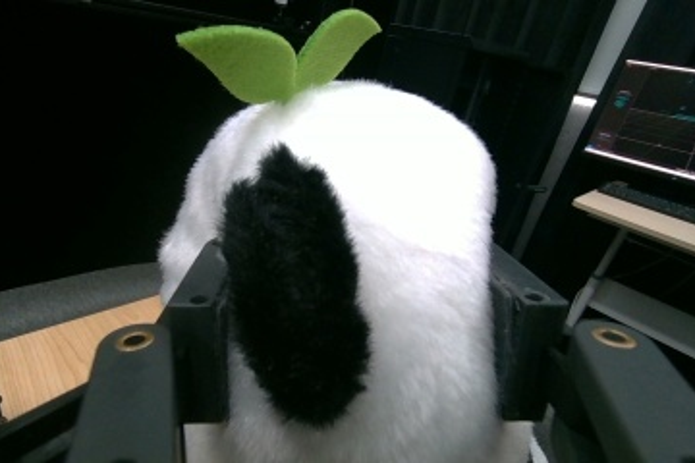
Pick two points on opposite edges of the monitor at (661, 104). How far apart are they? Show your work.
Actual size ~ 34.1 cm
Edge pixels: (652, 169), (667, 66)
Size in the image = sqrt((667 - 652)**2 + (169 - 66)**2) = 104 px
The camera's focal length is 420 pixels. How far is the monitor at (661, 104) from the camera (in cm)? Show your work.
Distance = focal length * actual size / size in the image = 420 * 34.1 / 104 = 137.7 cm
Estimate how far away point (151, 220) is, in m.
1.558
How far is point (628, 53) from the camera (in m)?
1.590
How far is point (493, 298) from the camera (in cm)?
7.6
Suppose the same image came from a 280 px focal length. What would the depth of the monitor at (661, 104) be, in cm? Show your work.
Distance = focal length * actual size / size in the image = 280 * 34.1 / 104 = 91.8 cm
